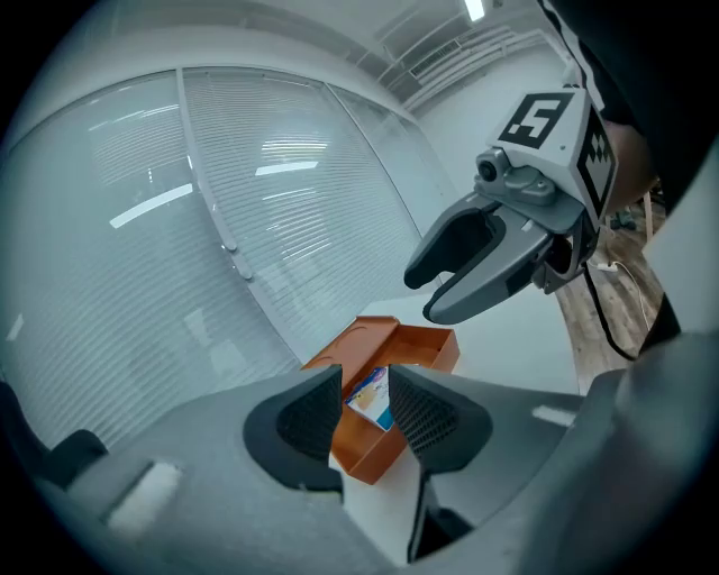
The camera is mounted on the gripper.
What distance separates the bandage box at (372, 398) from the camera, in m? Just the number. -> 0.205
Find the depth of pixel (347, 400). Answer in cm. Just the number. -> 24.3
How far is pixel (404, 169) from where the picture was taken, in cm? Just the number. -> 129.3
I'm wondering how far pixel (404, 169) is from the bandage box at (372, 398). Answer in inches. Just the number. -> 64.8
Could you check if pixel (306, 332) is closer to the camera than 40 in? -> Yes
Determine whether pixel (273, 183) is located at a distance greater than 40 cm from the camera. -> Yes
